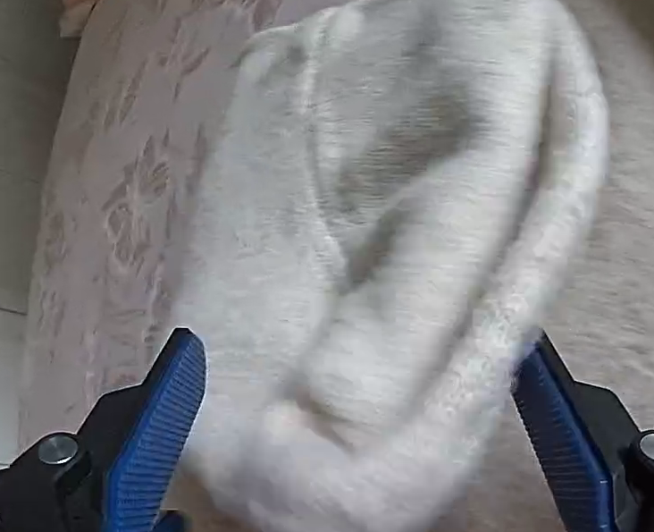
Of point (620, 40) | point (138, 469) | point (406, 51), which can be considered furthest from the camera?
point (406, 51)

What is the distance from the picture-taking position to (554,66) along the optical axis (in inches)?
6.27

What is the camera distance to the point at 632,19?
0.159 metres

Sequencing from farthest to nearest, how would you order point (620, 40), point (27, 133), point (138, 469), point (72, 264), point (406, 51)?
1. point (27, 133)
2. point (72, 264)
3. point (406, 51)
4. point (620, 40)
5. point (138, 469)

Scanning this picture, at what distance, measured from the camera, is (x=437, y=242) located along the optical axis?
0.152 m

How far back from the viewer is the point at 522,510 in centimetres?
17.1

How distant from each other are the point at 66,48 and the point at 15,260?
0.737 metres

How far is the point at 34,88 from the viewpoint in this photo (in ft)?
4.739

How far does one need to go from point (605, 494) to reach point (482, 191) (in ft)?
0.326

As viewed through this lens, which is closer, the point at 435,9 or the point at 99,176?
the point at 435,9

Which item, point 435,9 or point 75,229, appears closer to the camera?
point 435,9

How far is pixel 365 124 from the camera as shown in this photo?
0.200 m

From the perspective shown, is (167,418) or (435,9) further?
(435,9)

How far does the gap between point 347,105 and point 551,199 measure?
0.095 meters

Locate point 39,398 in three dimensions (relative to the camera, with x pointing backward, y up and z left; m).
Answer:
(-0.613, -0.173, 0.356)

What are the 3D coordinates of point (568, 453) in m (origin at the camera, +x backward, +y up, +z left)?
(-0.082, -0.032, -0.039)

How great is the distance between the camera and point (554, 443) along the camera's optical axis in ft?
0.293

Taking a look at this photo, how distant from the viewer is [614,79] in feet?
0.544

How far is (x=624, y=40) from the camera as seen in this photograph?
0.163 meters

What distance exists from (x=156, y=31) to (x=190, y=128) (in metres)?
0.259

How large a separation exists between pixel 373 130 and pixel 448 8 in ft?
0.175

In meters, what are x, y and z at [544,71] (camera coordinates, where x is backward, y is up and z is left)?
(-0.158, 0.060, -0.069)

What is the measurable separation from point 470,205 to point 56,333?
594mm
